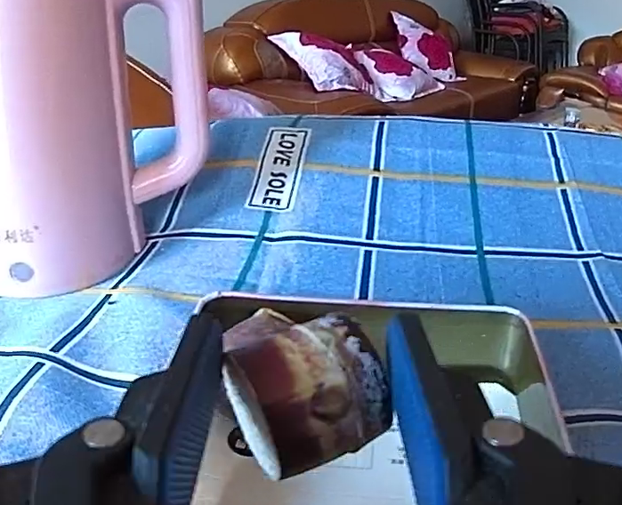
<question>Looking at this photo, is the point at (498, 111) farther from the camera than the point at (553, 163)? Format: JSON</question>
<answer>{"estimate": true}</answer>
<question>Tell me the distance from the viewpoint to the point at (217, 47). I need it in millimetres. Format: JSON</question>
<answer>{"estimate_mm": 2328}</answer>
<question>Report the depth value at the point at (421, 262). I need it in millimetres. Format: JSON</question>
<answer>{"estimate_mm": 356}</answer>
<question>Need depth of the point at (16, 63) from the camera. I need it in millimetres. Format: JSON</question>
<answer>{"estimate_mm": 264}</answer>
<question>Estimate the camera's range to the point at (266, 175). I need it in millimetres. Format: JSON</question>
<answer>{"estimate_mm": 429}</answer>
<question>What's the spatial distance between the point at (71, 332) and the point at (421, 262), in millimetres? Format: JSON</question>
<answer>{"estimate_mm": 222}</answer>
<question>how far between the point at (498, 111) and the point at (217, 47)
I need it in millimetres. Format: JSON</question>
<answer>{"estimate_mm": 1591}</answer>
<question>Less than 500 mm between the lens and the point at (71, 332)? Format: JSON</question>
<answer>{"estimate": true}</answer>
